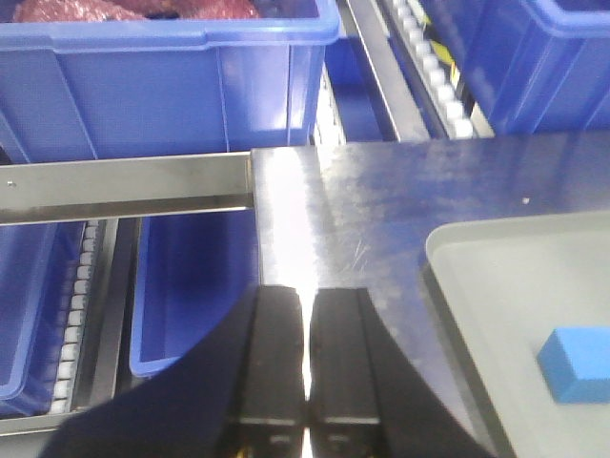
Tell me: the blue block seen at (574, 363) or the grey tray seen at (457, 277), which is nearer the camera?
the blue block
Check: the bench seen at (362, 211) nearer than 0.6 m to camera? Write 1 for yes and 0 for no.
1
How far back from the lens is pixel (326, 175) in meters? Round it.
0.47 m
